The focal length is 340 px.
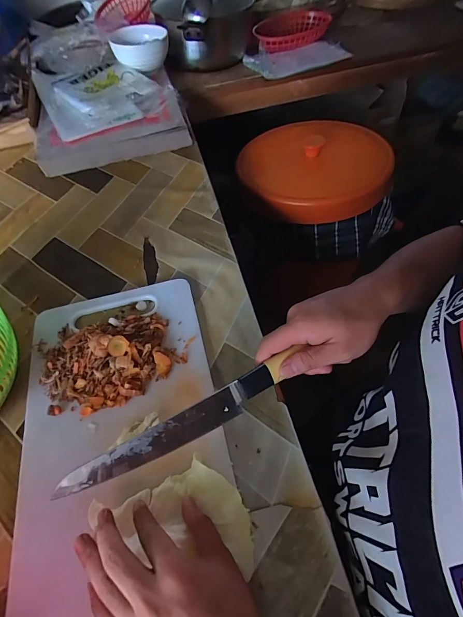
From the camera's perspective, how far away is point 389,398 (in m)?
0.291

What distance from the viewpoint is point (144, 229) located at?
524 millimetres

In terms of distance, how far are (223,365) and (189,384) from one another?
0.149 ft

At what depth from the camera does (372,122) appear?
1176 millimetres

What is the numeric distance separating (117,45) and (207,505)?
34.27 inches

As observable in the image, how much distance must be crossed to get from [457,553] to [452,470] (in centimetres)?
4.0

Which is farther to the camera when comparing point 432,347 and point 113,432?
point 113,432

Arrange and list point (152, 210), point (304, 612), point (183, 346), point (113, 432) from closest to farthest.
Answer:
1. point (304, 612)
2. point (113, 432)
3. point (183, 346)
4. point (152, 210)

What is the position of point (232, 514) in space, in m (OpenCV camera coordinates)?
(0.001, 0.172, 0.284)

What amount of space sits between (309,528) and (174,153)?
624mm

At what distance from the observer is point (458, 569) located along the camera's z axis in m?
0.174

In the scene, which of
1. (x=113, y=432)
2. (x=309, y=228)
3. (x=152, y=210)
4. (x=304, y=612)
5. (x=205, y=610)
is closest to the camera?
(x=205, y=610)

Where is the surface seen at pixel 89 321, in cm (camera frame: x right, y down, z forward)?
(-18.4, 1.6, 44.3)

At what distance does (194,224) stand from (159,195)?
9.6cm

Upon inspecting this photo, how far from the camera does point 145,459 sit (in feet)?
0.963

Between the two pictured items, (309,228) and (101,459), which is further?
(309,228)

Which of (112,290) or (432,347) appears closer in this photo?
(432,347)

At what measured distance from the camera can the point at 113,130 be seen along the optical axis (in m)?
0.639

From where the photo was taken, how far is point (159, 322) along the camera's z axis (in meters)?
0.416

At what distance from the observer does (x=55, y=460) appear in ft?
1.091

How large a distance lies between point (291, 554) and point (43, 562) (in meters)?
0.209

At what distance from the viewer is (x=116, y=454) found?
0.281 m

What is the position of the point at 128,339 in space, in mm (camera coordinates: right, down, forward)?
(-119, 36, 394)
